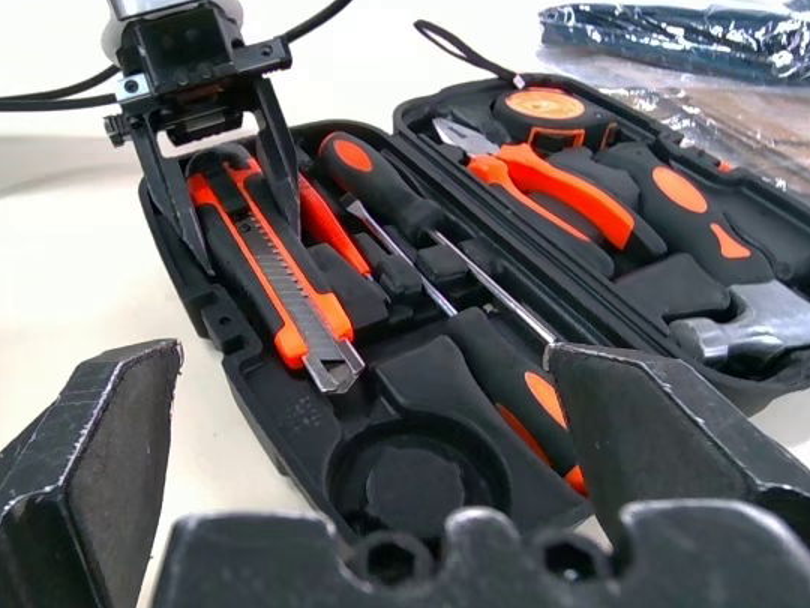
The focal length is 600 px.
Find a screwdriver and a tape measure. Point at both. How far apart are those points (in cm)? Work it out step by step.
Screwdriver: pixel (258, 251), depth ~ 25.4 cm
Tape measure: pixel (548, 119), depth ~ 34.2 cm
Gap in the image plane ~ 18.0 cm
Depth gap = 34.2 - 25.4 = 8.8 cm
Total distance = sqrt(gap in the image plane**2 + depth gap**2) = sqrt(18.0**2 + 8.8**2) = 20.0 cm
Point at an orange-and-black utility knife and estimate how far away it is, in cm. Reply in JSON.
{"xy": [515, 168], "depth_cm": 31.5}
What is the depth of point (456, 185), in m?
0.303
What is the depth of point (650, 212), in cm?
29.0
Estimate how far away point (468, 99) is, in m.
0.374
